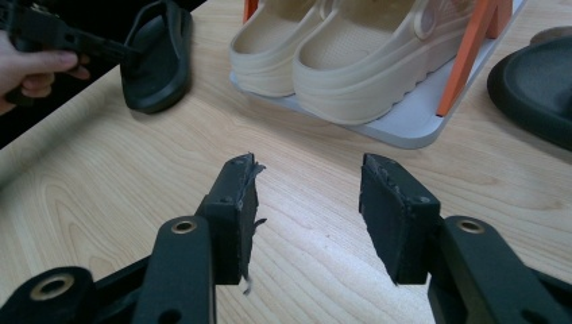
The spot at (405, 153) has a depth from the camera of 9.0 inches.
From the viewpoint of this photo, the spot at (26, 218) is 12.3 inches away.
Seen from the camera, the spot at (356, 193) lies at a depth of 8.6 inches.
